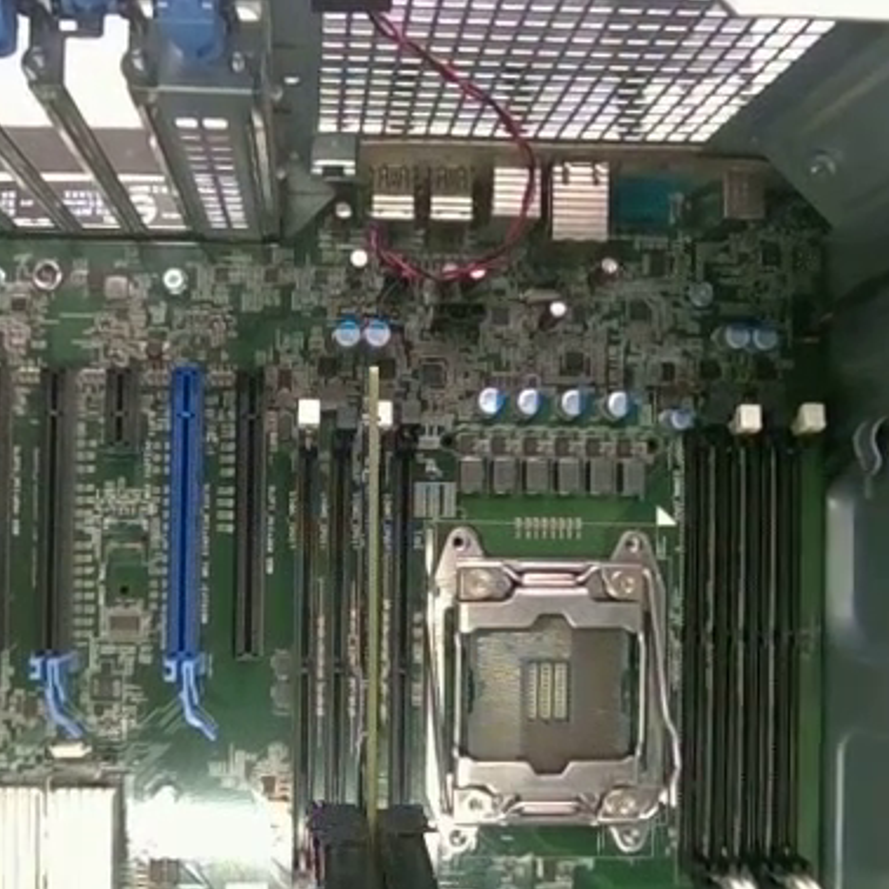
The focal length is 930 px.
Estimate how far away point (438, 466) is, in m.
0.297
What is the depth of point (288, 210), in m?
0.295
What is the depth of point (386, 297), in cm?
29.7
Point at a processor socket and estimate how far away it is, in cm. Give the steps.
Pixel: (549, 713)
Edge pixels: (552, 560), (552, 821)
Size in the image = 821 - 560 = 261 px
Actual size ≈ 8.2 cm
Distance = focal length * actual size / size in the image = 930 * 8.2 / 261 = 29.2 cm
